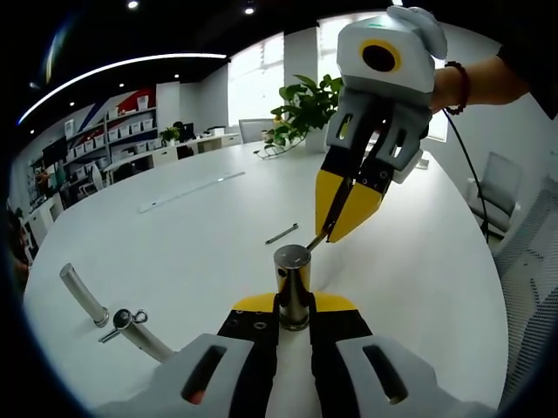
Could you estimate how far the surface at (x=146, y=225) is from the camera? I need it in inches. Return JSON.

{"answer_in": 9.5}

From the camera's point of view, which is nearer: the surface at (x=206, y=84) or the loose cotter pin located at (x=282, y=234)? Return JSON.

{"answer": "loose cotter pin located at (x=282, y=234)"}

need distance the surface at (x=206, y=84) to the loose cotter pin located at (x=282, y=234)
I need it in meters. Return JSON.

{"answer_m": 5.932}

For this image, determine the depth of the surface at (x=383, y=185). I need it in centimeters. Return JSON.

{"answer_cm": 11.3}

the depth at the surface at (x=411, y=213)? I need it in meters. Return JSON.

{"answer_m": 0.263}

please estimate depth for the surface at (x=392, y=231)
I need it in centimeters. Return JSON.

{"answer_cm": 22.2}

